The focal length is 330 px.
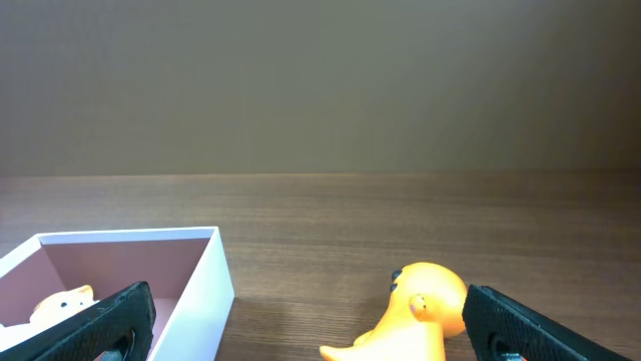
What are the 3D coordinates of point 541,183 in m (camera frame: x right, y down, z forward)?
(0.382, 0.006, 0.550)

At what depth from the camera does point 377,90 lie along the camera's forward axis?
1.863ft

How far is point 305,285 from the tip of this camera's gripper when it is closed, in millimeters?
283

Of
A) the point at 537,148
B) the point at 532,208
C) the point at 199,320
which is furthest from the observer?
the point at 537,148

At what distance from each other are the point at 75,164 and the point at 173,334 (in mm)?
674

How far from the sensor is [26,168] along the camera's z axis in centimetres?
73.0

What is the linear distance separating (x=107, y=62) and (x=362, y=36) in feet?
1.532

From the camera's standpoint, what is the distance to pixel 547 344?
0.064 metres

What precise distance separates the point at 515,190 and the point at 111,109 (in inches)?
29.88

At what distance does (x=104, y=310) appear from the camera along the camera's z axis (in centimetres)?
7.3

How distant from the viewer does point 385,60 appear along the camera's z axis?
0.544 metres

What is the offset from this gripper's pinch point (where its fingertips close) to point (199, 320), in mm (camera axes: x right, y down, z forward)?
(-94, 77, 163)

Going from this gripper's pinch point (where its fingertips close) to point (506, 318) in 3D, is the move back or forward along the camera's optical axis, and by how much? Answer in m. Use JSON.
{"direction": "back", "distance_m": 0.018}

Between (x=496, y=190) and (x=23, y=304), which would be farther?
(x=496, y=190)

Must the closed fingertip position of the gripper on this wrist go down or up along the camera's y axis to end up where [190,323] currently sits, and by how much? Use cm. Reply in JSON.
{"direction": "down", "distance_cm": 7.2}

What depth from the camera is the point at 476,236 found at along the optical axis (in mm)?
428

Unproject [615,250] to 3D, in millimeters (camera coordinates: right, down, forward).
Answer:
(358, 85, 387)

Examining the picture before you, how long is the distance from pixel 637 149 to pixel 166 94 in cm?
85.4

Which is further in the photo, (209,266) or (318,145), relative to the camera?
(318,145)

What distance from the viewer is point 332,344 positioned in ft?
0.968

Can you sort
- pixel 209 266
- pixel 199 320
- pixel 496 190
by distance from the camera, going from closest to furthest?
pixel 199 320 → pixel 209 266 → pixel 496 190

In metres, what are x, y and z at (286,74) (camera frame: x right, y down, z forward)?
(-0.054, -0.184, 0.573)

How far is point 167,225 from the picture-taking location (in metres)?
0.503

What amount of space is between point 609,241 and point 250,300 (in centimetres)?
44.4

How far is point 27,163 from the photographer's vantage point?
72.2 centimetres

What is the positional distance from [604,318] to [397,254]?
7.95 inches

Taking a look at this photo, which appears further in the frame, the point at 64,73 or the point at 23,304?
the point at 64,73
